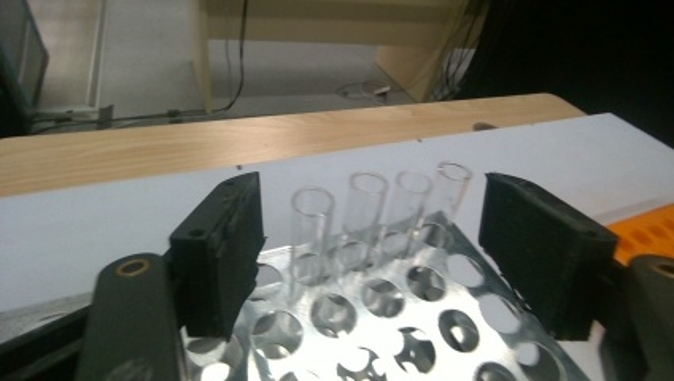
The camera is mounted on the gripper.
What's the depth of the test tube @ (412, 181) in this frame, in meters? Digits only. 0.15
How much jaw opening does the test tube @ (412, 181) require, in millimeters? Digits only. 13
